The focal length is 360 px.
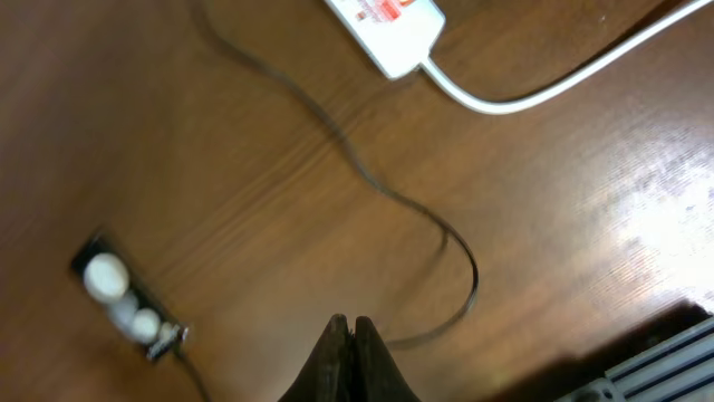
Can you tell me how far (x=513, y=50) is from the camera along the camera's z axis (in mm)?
317

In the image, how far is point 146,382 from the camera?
0.465 metres

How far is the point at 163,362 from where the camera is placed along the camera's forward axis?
1.487 ft

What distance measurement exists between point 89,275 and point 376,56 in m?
0.432

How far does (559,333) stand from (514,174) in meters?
0.165

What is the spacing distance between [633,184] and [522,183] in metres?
0.093

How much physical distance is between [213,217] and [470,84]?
0.984 ft

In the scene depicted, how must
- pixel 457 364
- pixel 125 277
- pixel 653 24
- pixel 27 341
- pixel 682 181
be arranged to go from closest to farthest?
pixel 653 24, pixel 682 181, pixel 457 364, pixel 125 277, pixel 27 341

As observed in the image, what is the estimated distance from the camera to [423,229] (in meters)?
0.360

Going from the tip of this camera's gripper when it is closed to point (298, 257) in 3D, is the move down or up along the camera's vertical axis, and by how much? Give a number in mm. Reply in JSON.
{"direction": "down", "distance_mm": 27}

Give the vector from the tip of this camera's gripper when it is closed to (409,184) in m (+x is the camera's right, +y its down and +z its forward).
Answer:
(0.055, -0.049, 0.261)

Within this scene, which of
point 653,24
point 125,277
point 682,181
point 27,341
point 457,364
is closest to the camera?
point 653,24

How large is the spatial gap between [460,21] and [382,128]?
117 millimetres

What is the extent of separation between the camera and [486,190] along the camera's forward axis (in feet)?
1.125

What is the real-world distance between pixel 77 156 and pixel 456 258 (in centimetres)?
45.2

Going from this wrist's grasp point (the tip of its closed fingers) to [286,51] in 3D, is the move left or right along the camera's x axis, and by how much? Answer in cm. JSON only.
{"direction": "left", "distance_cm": 6.7}

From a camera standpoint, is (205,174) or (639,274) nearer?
(639,274)

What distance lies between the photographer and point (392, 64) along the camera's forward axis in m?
0.320

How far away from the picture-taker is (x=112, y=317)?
1.504 ft

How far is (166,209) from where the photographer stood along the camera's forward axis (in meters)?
0.415

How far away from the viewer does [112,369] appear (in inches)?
18.63

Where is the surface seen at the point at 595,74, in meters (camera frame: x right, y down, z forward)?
(0.208, -0.108, 0.309)

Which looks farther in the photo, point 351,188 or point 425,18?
point 351,188

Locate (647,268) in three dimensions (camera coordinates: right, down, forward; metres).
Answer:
(0.270, 0.063, 0.329)

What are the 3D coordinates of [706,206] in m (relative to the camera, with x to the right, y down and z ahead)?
(0.307, 0.005, 0.313)

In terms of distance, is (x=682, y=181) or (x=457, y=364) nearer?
(x=682, y=181)

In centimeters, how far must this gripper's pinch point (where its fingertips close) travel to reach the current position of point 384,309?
30.1
